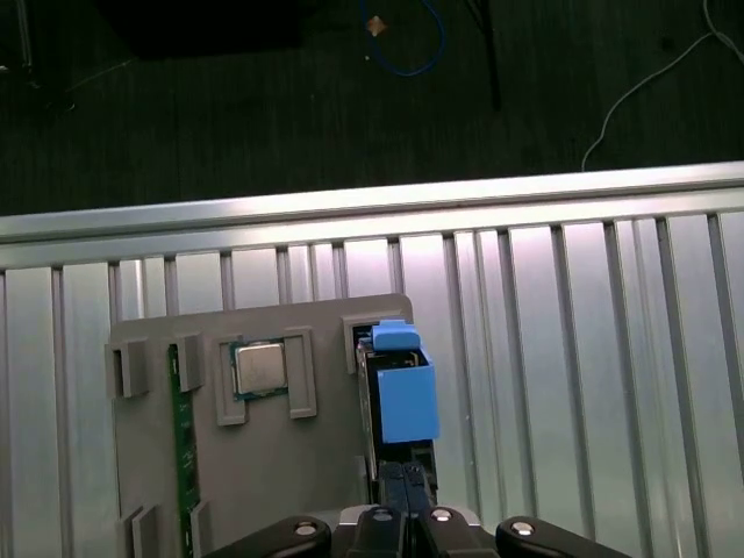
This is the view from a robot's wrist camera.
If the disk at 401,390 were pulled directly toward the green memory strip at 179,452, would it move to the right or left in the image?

Left.

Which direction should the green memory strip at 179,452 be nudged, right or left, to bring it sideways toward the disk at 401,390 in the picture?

Right.

